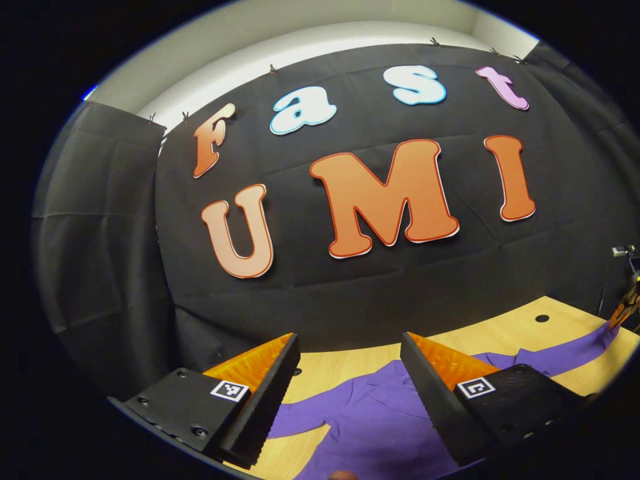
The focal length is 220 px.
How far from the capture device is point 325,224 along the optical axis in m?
0.627

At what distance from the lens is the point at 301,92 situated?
0.613 metres

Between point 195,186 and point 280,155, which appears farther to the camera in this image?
point 195,186

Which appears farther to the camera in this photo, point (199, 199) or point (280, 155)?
point (199, 199)

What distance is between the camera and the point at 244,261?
731 mm

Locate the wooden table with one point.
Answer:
[522,330]

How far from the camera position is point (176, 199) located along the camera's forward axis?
2.659ft

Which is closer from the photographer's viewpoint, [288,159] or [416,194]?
[416,194]

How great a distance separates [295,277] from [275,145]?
506 millimetres

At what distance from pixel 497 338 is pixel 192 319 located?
1250 mm

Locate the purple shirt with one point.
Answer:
(375, 420)

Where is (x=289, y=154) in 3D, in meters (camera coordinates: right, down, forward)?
(-0.105, -0.311, 0.634)

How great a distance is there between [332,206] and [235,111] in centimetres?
66.5

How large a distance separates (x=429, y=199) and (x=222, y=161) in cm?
76.0

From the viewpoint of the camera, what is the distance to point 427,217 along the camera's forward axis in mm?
536

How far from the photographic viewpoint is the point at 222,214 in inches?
28.96

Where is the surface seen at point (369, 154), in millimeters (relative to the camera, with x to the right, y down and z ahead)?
(134, -283, 559)

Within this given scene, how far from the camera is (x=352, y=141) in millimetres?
571

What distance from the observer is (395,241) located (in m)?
0.577
